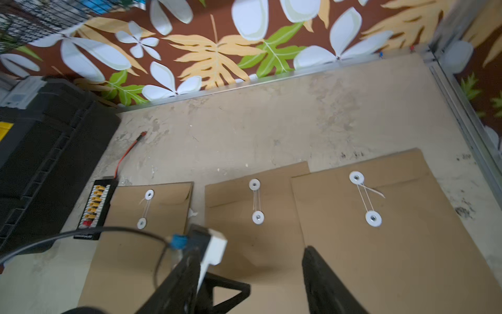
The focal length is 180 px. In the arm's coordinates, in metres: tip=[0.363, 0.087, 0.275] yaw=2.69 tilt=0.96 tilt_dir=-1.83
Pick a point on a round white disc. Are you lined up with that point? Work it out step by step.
Round white disc: at (255, 182)
Spot straight below the gripper: (288, 253)
Gap right in the image ≈ -0.058 m
Gap up in the image ≈ 0.129 m
Image right, in the arm's axes = (cos(yaw), sin(yaw)) = (cos(2.69), sin(2.69)) = (-0.900, 0.436)
Image up, in the arm's axes = (-sin(yaw), cos(yaw)) = (-0.436, -0.900)
Move = gap right × image right + gap up × image up = -0.058 × (-0.900, 0.436) + 0.129 × (-0.436, -0.900) = (-0.004, -0.141) m
Goal = tip + move = (0.363, 0.087) + (-0.004, -0.141) = (0.359, -0.054) m
Length of the move = √((-0.004)² + (-0.141)²) = 0.141 m
Lined up (within 0.02 m)? 0.141 ≥ 0.02, so no
